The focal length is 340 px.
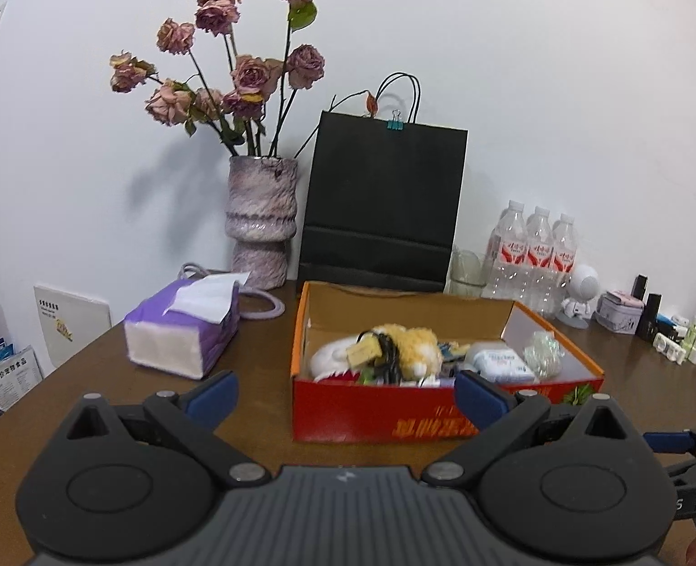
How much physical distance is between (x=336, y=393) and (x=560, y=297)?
61.5 centimetres

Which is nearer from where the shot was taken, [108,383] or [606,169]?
[108,383]

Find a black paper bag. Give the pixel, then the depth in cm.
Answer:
[381,203], 55.1 cm

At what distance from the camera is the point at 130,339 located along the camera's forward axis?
12.48 inches

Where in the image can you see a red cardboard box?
(377,421)

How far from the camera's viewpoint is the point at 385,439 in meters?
0.28

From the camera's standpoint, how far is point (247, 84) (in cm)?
40.8

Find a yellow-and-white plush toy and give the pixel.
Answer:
(408,343)

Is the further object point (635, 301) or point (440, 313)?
point (635, 301)

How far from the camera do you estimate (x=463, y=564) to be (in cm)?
3.5

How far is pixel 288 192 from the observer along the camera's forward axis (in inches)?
22.57

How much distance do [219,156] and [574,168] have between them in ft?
2.52

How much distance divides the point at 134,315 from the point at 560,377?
50.3 cm

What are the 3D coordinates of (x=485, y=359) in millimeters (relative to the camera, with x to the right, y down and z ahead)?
(159, 88, 361)

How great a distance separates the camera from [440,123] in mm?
595

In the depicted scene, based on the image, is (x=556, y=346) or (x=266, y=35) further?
(x=266, y=35)

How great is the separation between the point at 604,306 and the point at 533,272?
0.25 m

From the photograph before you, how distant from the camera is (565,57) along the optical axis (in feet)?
1.67

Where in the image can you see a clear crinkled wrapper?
(544,350)

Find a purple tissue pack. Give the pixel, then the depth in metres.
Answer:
(182, 325), 0.314 metres

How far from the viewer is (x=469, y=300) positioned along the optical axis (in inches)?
18.99

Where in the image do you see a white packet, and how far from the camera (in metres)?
(503,364), 0.351 metres

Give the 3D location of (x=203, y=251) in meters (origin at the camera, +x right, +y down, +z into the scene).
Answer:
(-0.326, -0.073, 0.716)
